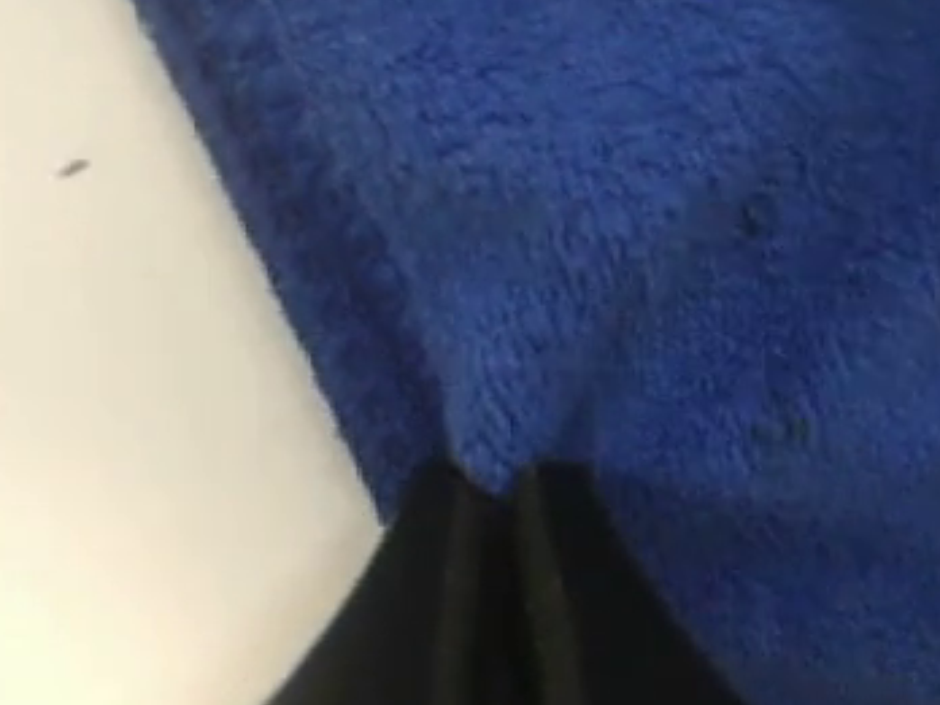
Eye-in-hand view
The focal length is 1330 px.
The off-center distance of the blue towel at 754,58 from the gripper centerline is 2.0 centimetres to the right.
